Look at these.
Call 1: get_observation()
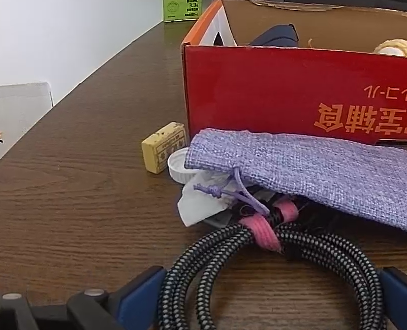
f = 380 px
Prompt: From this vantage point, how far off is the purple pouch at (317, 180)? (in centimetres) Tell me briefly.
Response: About 16.9 cm from the camera.

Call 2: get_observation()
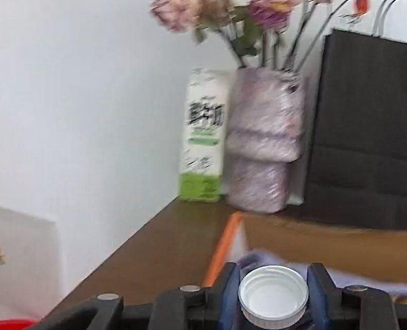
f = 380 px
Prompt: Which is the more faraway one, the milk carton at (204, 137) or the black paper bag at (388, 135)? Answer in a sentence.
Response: I think the milk carton.

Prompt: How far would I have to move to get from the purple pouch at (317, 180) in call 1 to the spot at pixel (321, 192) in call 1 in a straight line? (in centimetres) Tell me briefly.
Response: Roughly 0.9 cm in a straight line.

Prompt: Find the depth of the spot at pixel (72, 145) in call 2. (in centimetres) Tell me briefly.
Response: Looks like 83.8 cm.

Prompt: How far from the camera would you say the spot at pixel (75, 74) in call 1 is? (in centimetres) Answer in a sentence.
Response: Its depth is about 87.5 cm.

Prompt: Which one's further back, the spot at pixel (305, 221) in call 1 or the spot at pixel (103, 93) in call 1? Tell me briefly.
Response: the spot at pixel (103, 93) in call 1

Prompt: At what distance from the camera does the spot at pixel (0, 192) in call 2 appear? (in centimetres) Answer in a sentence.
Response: The camera is 93.3 cm from the spot at pixel (0, 192) in call 2.

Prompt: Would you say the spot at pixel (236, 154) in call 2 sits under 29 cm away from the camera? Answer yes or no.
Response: no

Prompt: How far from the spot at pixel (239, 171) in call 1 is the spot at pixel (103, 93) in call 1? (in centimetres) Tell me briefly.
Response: Estimated: 25.6 cm.

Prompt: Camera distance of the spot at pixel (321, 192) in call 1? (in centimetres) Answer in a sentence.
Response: Its depth is about 16.2 cm.

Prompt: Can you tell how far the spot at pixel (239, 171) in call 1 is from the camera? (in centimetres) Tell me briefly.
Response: Around 16.2 cm.

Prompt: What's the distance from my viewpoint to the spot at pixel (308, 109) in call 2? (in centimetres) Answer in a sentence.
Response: I'd say 62.9 cm.

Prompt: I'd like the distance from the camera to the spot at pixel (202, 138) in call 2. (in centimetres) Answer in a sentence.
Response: Its depth is about 65.5 cm.

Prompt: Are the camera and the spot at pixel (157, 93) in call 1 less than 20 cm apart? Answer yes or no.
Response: no

